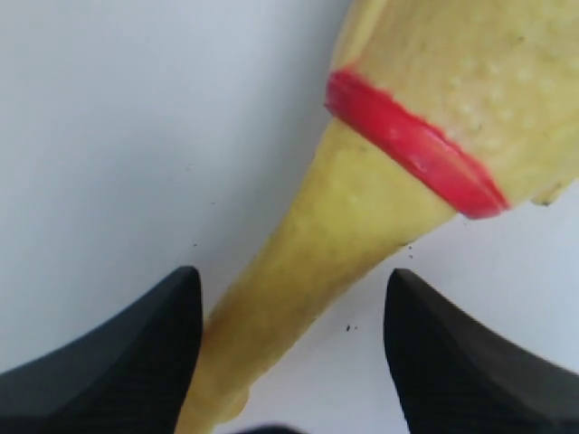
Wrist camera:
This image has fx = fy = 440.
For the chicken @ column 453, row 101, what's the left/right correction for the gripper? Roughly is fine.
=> Right: 0.03 meters
